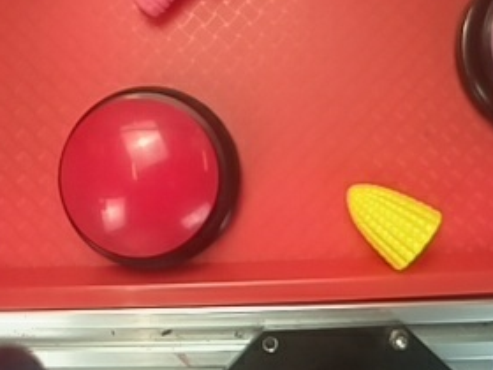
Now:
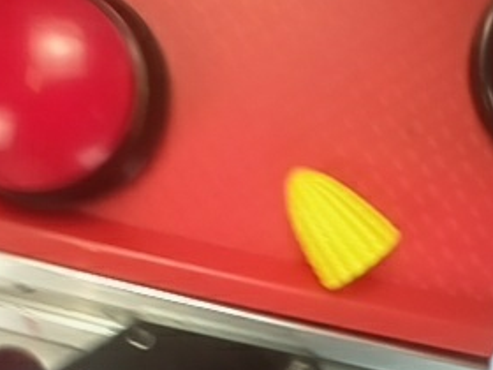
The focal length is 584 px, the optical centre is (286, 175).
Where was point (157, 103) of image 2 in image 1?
[231, 163]
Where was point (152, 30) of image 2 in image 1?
[210, 109]
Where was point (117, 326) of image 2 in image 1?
[248, 341]
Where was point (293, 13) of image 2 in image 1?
[313, 67]
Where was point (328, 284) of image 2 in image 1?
[398, 266]
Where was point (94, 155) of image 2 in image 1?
[193, 216]
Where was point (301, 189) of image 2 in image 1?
[358, 199]
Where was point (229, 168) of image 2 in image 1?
[297, 198]
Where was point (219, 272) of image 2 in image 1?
[313, 278]
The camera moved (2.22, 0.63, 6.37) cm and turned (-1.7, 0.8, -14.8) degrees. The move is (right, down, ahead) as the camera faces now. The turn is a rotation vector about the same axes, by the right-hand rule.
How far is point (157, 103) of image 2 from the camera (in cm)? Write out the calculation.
Same point in image 1: (231, 163)
Lens distortion: small
With the camera's turn undone = (231, 163) rotated by (1.7, -0.8, 14.8) degrees = (230, 131)
Parallax in x = 230 - 157 = 73 px
Pixels from centre = 230 - 286 = -56 px
Depth = (focal length × move right - pixels from centre × move ahead) / parallax = (584 × 2.22 - (-56) × 6.37) / 73 = (1296.48 - (-356.72)) / 73 = 1653.2 / 73 = 22.6 cm
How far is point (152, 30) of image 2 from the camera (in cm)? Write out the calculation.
Same point in image 1: (210, 109)
Lens distortion: small
With the camera's turn undone = (210, 109) rotated by (1.7, -0.8, 14.8) degrees = (223, 73)
Parallax in x = 223 - 152 = 71 px
Pixels from centre = 223 - 286 = -63 px
Depth = (focal length × move right - pixels from centre × move ahead) / parallax = (584 × 2.22 - (-63) × 6.37) / 71 = (1296.48 - (-401.31)) / 71 = 1697.79 / 71 = 23.9 cm
